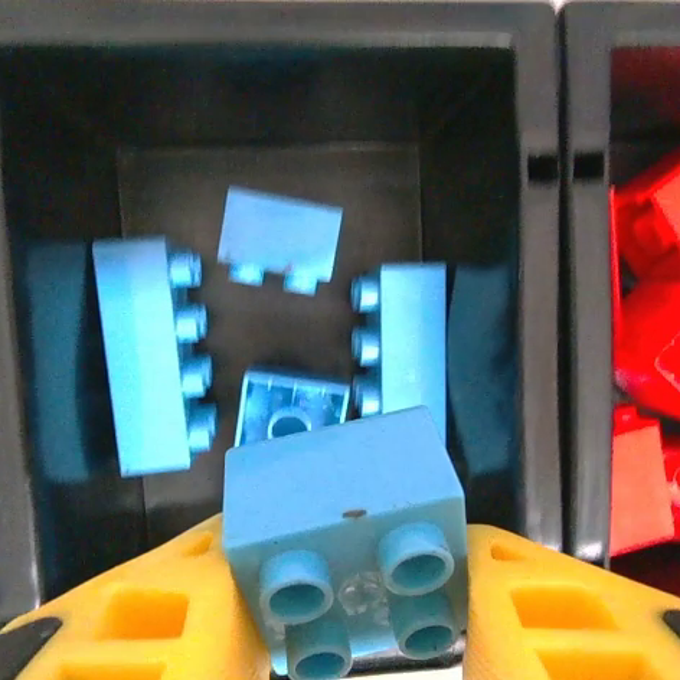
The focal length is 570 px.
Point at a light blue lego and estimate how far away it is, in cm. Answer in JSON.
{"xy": [345, 540], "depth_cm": 7.5}
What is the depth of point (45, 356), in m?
0.120
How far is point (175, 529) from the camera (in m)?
0.190
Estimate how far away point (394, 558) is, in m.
0.072
